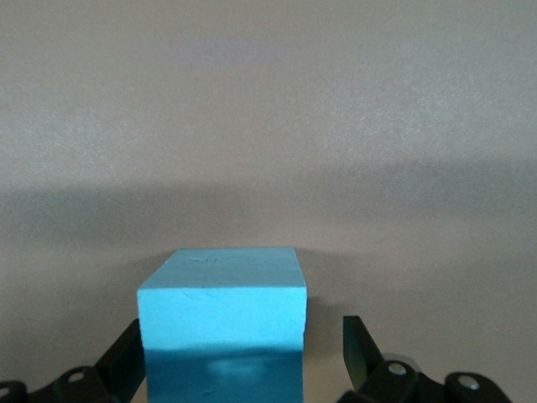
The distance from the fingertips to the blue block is 57 millimeters.
